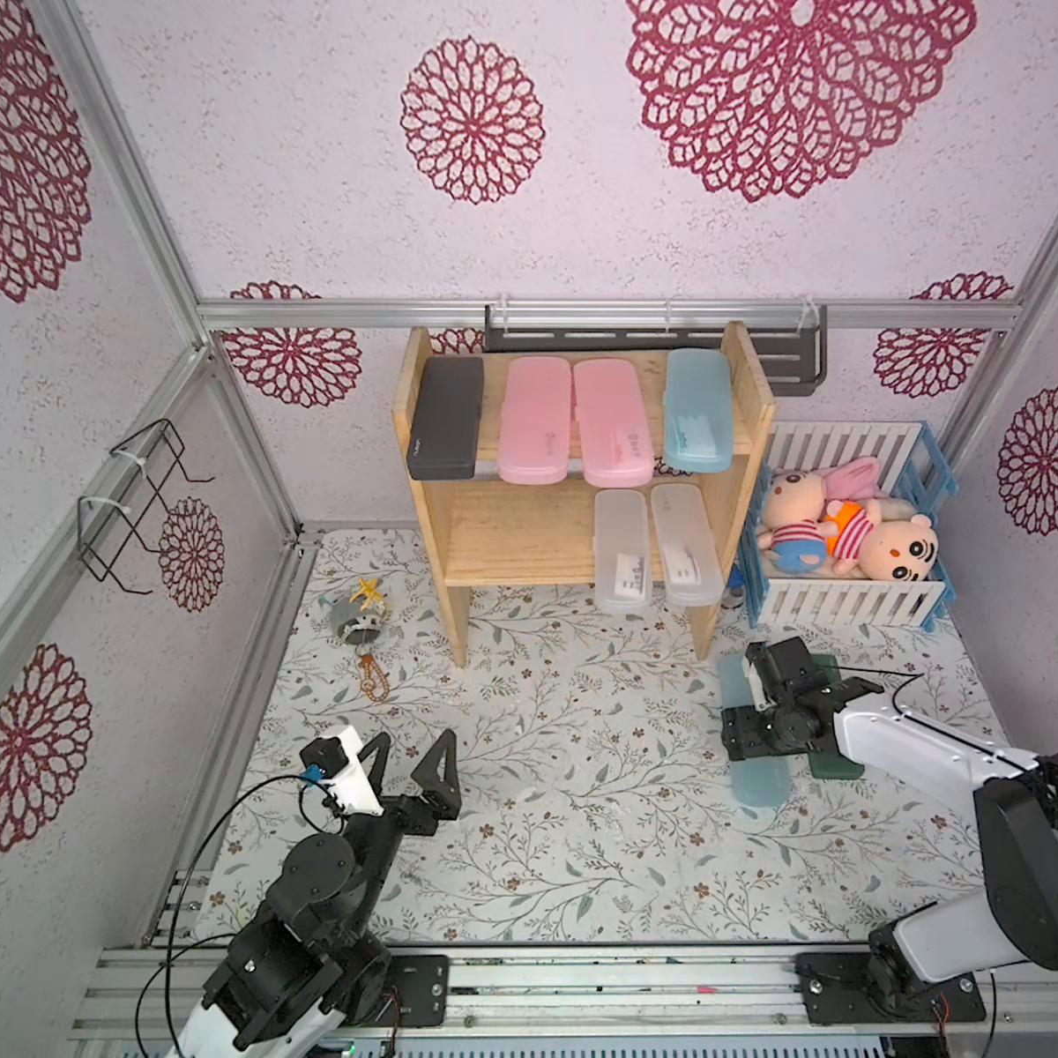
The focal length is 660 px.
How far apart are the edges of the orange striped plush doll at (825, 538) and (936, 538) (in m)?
0.160
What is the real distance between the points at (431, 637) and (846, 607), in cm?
67.7
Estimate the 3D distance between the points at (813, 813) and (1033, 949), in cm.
43.5
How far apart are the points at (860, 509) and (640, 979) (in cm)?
76.5
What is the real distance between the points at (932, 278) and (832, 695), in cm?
66.3
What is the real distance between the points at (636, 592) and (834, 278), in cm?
54.7
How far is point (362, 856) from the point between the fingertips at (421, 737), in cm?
14.6
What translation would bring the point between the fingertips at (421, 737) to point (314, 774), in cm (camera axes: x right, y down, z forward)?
-6.9, 0.4, -12.9
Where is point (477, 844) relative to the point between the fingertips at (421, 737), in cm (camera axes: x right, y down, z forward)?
4.2, 17.2, 13.7
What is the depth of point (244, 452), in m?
1.110
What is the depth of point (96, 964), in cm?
78.1
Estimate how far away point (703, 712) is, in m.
0.994
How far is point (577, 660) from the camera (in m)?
1.058
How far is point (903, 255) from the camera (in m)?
0.913
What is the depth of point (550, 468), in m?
0.677
